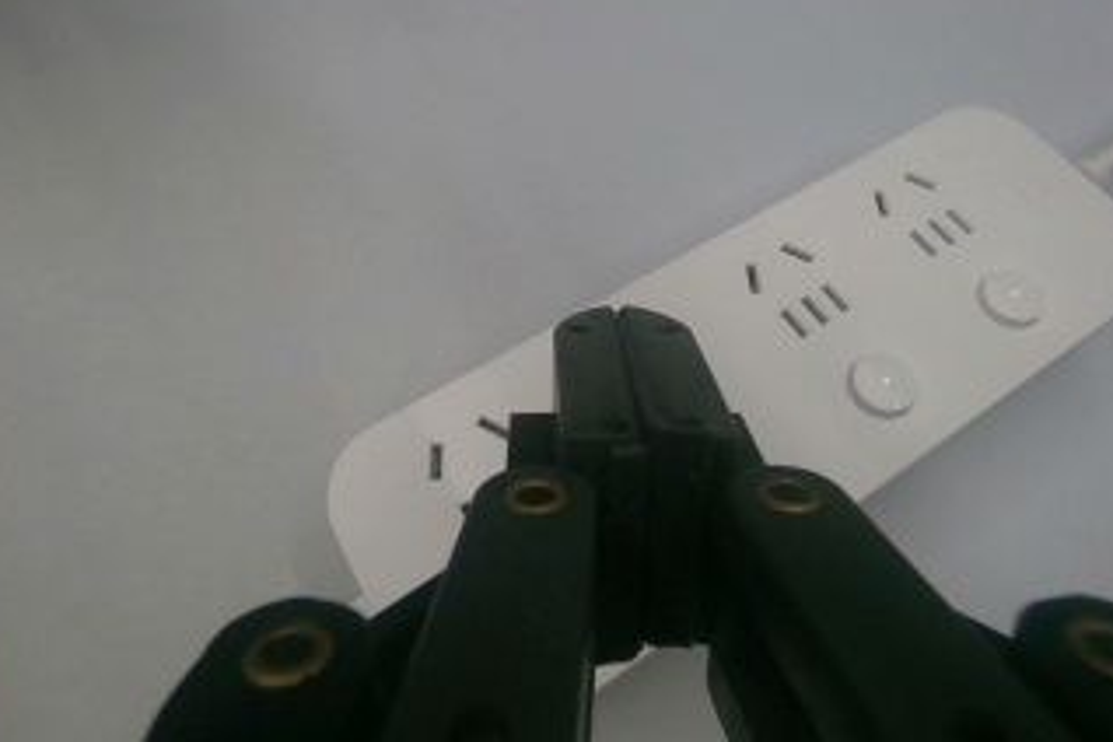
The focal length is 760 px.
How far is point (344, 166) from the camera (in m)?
0.23
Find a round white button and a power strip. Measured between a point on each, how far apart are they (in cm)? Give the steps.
Round white button: pixel (883, 383), depth: about 16.6 cm
Power strip: pixel (883, 302), depth: about 17.7 cm
Offset across the image: about 1.9 cm
Depth offset = 17.7 - 16.6 = 1.1 cm
Straight-line distance = sqrt(offset across the image^2 + depth offset^2) = sqrt(1.9^2 + 1.1^2) = 2.2 cm
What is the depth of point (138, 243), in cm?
21.5
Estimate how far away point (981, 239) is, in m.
0.19
